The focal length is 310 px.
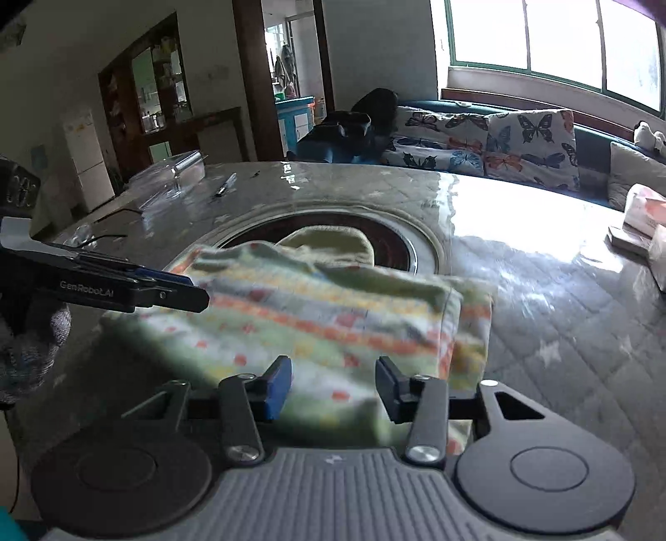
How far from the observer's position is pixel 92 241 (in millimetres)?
471

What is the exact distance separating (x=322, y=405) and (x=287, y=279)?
12.5 centimetres

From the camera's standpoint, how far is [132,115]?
130.89 inches

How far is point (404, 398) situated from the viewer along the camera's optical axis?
0.098 meters

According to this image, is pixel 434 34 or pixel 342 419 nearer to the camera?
pixel 342 419

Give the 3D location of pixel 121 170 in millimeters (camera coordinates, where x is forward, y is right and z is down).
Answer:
(3823, -3364, -1864)

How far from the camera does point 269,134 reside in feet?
8.508

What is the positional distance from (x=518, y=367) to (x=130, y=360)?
31.0 centimetres

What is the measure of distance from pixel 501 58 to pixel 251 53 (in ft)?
7.042

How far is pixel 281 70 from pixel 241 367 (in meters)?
4.313

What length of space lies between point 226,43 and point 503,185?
286.0 centimetres

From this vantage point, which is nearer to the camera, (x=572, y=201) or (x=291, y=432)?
(x=291, y=432)

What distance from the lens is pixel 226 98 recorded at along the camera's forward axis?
7.868 feet

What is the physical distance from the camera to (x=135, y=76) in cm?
299.1

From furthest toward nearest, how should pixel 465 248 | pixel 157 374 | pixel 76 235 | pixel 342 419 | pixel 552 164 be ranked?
1. pixel 552 164
2. pixel 76 235
3. pixel 465 248
4. pixel 157 374
5. pixel 342 419

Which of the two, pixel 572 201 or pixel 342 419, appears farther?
pixel 572 201

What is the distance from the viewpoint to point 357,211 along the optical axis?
411mm

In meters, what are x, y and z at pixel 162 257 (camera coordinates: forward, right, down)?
(0.372, -0.230, -0.041)

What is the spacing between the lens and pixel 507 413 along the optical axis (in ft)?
0.233

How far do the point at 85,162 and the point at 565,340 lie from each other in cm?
492.5

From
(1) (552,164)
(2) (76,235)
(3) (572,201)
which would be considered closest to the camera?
(3) (572,201)

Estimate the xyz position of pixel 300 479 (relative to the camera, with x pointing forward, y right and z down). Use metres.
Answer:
(0.047, -0.006, 0.034)

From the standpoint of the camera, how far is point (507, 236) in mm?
326
